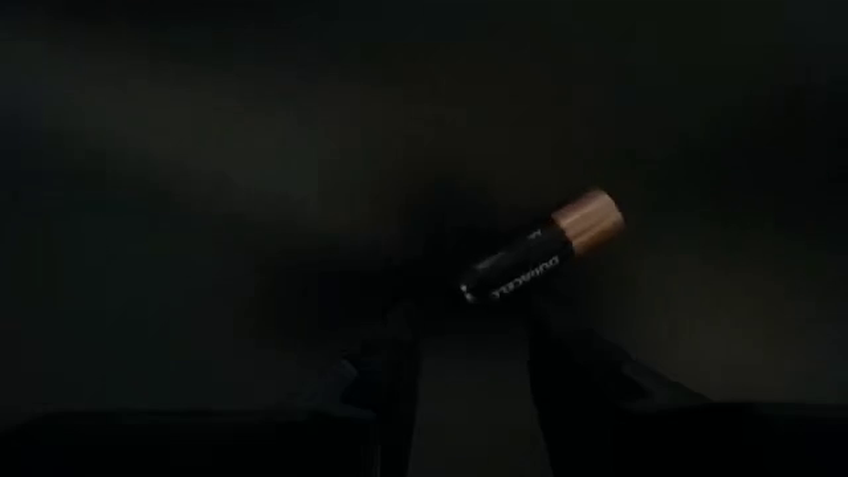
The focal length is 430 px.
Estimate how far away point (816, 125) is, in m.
0.13
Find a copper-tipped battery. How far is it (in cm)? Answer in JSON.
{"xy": [581, 225], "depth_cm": 13.5}
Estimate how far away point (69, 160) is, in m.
0.14
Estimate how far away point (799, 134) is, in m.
0.13
